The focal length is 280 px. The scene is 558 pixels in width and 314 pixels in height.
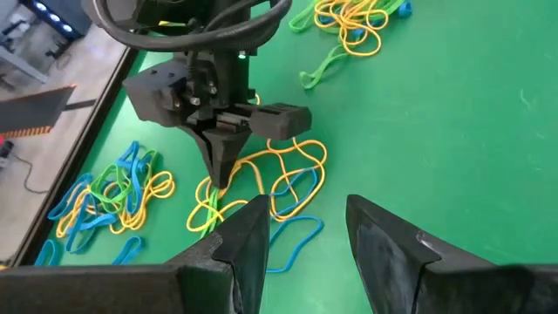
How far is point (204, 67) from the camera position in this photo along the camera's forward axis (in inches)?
8.84

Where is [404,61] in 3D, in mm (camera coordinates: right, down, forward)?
(130, -104, 298)

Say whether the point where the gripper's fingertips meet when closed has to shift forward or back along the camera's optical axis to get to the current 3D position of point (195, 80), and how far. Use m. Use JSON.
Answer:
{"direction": "forward", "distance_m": 0.107}

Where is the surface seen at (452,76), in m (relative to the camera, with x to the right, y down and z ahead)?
(0.164, -0.080, 0.270)

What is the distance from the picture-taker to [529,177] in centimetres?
21.0

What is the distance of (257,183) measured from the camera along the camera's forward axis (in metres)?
0.297

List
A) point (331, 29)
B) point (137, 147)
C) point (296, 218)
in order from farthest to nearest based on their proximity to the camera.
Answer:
point (137, 147) → point (331, 29) → point (296, 218)

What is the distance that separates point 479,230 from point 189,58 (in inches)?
10.28

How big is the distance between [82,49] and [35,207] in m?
1.661

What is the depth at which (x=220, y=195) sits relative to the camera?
30.7 cm

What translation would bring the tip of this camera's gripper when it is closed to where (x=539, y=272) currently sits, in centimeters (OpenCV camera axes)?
(2.2, -0.5, -7.5)

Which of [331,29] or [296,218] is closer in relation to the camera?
[296,218]

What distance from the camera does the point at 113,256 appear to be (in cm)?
32.9

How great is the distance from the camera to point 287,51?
37.5cm

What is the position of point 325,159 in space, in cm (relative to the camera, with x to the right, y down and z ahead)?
(4.4, -0.1, 28.1)

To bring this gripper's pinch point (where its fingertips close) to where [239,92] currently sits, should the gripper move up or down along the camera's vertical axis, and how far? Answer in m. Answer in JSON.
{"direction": "up", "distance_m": 0.081}

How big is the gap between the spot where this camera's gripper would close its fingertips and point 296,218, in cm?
15.7

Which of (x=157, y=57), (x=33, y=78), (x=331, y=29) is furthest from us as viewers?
(x=33, y=78)

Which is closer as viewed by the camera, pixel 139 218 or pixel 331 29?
pixel 139 218

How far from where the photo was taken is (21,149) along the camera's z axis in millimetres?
2291

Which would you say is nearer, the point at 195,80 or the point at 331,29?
the point at 195,80

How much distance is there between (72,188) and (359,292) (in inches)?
16.29

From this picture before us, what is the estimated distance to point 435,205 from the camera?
22.6 centimetres

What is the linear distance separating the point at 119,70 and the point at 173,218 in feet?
1.098

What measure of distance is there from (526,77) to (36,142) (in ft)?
9.779

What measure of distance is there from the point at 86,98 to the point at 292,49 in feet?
8.172

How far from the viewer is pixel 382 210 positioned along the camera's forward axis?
89mm
